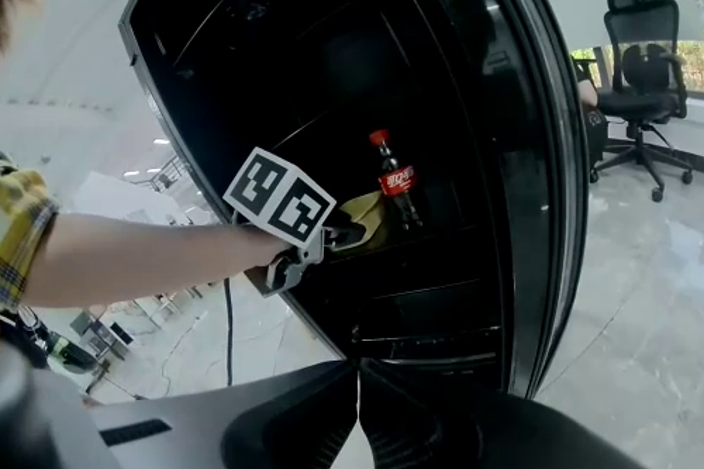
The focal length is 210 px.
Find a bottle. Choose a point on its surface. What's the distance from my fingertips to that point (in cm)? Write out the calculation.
Where the fingertips would meet: pixel (349, 362), depth ≈ 10.7 cm
Bottle: pixel (396, 180), depth ≈ 28.2 cm
Forward = object depth − fingertip depth = 28.2 − 10.7 = 17.5 cm
Right of the fingertips ≈ 5.4 cm
Down from the fingertips ≈ -16.5 cm
Distance = √(forward² + right² + down²) = √(17.5² + 5.4² + (-16.5)²) = 24.7 cm
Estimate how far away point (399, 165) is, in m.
0.284
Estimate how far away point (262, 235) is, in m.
0.214
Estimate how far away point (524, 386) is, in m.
0.292
